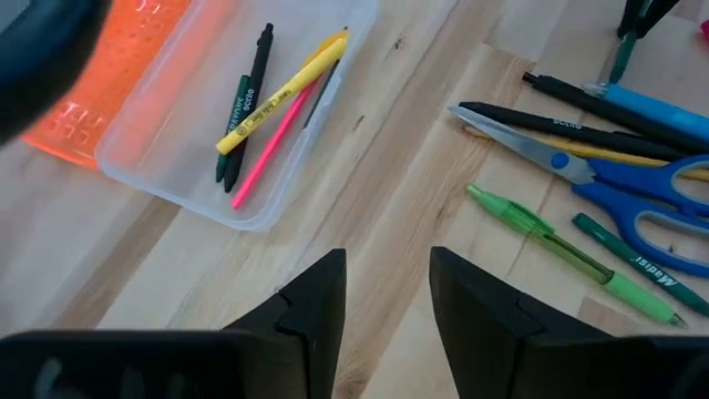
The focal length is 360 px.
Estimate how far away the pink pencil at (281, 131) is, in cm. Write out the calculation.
True size ≈ 11.1 cm
Endpoints: (234, 208), (313, 82)
Size in the image = √((313 - 234)² + (208 - 82)²) = 149 px
Depth = focal length · true size / size in the image = 360 · 11.1 / 149 = 26.8 cm
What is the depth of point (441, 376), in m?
0.207
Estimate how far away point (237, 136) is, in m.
0.250
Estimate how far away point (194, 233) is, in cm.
25.4
